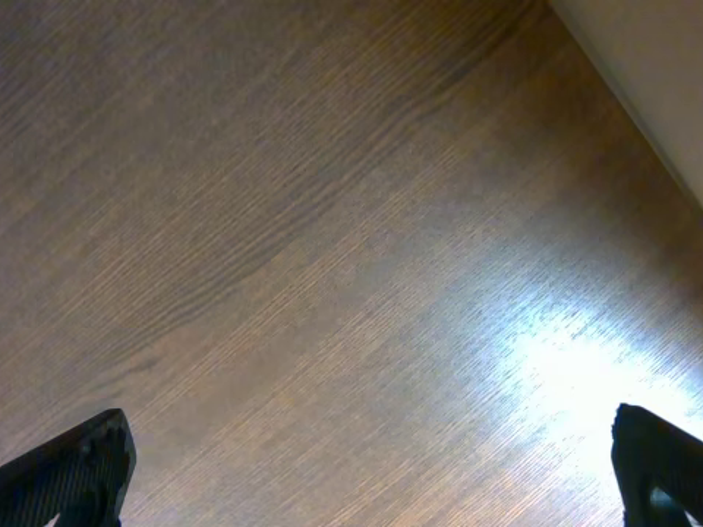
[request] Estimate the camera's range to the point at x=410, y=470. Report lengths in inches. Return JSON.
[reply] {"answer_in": 15}
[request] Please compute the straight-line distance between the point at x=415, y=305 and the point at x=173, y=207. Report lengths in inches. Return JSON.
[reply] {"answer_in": 7}
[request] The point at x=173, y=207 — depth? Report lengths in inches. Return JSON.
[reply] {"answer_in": 13}
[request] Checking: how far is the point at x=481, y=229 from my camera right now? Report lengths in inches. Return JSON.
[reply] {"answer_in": 14}
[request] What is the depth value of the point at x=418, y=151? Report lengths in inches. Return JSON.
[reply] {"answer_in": 13}
